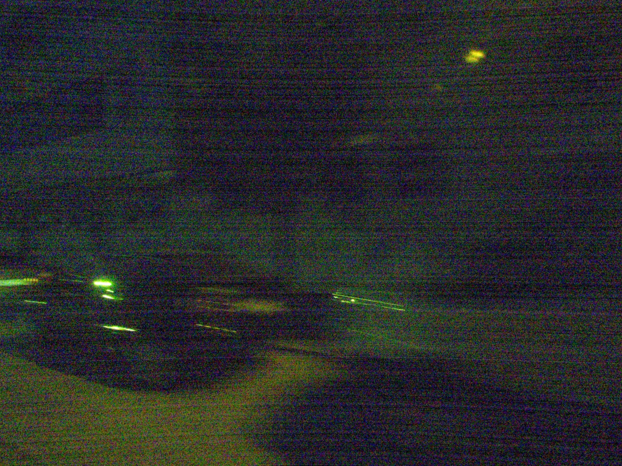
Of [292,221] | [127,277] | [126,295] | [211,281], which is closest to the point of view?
[211,281]

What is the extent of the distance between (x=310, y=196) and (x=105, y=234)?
9038 mm

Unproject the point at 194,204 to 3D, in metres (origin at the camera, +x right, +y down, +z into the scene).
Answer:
(-3.68, -0.86, 11.99)

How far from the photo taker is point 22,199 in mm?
16117

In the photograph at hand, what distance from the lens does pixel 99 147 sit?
42.6 ft

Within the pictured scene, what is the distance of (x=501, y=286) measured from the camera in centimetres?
205

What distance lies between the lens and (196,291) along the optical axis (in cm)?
383

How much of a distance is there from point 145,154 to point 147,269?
852 centimetres

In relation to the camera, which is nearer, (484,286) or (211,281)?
(484,286)

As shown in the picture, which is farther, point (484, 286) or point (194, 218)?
point (194, 218)

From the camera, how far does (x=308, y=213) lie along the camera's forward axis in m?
9.87

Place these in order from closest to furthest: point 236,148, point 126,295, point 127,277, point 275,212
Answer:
point 126,295 < point 127,277 < point 236,148 < point 275,212

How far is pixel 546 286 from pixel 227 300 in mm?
2794

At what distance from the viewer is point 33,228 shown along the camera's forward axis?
679 inches

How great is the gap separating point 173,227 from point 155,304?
9035 millimetres

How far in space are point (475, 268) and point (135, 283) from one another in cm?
387

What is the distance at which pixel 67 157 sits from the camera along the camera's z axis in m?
14.0

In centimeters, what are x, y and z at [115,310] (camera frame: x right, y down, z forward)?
(-219, 84, 424)

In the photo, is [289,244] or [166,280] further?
[289,244]

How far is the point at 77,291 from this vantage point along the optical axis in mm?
4759

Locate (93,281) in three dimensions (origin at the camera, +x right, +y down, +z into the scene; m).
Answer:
(-2.68, 0.57, 4.67)

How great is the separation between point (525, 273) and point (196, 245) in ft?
33.4

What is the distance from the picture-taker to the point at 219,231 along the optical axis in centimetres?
1146
